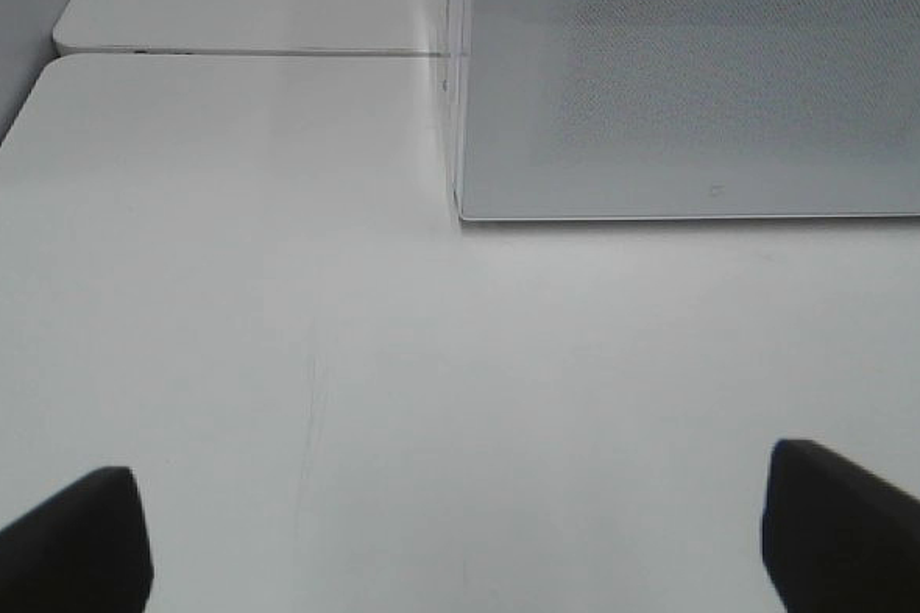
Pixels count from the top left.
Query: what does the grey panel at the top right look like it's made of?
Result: glass or glossy plastic, by the look of it
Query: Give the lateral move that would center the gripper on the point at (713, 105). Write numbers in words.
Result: Right sixteen centimetres
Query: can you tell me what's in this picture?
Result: a mostly bare white surface with a grey, finely patterned panel at the top right and two dark gripper fingertips poking in at the bottom corners.
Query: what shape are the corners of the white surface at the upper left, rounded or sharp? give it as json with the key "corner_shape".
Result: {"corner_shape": "rounded"}
